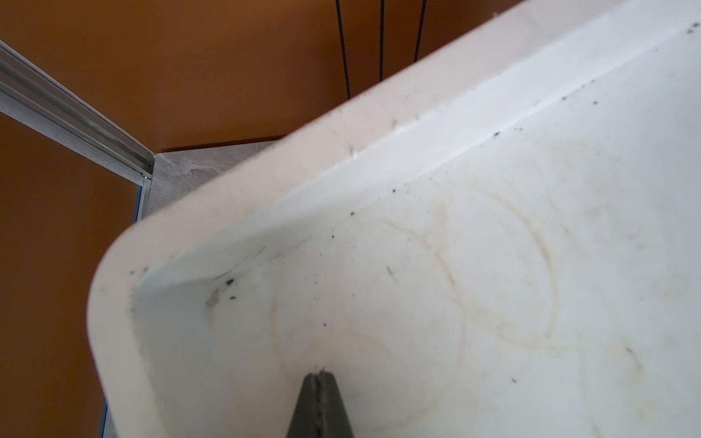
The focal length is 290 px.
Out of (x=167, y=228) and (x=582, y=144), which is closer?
(x=167, y=228)

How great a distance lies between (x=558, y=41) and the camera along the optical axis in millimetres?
81

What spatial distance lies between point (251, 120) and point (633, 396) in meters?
0.406

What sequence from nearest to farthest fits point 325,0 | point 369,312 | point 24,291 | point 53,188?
point 369,312
point 325,0
point 24,291
point 53,188

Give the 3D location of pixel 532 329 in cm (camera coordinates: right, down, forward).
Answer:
(5.6, 3.2, 9.5)

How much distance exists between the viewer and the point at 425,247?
0.102m

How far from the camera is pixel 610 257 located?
0.098m

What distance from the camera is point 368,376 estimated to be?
9.7cm

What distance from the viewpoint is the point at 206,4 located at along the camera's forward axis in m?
0.242

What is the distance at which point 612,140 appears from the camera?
0.103 meters

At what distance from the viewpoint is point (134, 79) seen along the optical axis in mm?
310

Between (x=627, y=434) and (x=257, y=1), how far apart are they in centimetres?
31.8

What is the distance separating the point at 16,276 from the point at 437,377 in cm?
41.3

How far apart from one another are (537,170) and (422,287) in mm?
52

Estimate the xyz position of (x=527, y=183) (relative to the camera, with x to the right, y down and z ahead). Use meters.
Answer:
(0.058, -0.011, 0.103)

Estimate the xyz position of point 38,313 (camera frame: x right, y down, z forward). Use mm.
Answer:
(-344, 98, 287)

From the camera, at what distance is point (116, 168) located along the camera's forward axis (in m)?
0.402

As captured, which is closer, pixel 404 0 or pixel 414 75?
pixel 414 75

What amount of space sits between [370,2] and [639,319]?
0.268 m

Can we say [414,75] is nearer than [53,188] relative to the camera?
Yes

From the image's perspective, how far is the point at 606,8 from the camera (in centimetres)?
8.0

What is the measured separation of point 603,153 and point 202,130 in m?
0.433

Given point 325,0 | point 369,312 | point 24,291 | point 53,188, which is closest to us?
point 369,312
